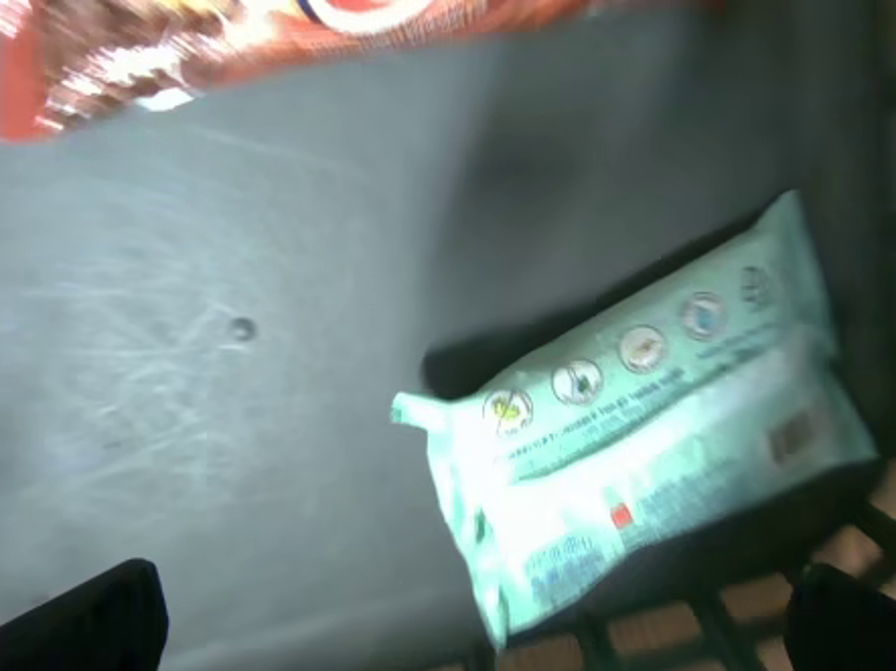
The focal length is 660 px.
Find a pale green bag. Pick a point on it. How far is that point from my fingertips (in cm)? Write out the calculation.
Where the fingertips would meet: pixel (464, 599), depth: about 9.5 cm
Pale green bag: pixel (657, 422), depth: about 17.4 cm
Forward = object depth - fingertip depth = 17.4 - 9.5 = 7.9 cm
Right of the fingertips: about 5.0 cm
Down from the fingertips: about -1.9 cm
Straight-line distance = sqrt(forward^2 + right^2 + down^2) = sqrt(7.9^2 + 5.0^2 + (-1.9)^2) = 9.5 cm
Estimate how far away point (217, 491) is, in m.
0.197
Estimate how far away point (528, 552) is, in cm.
17.8
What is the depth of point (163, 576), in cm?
20.4
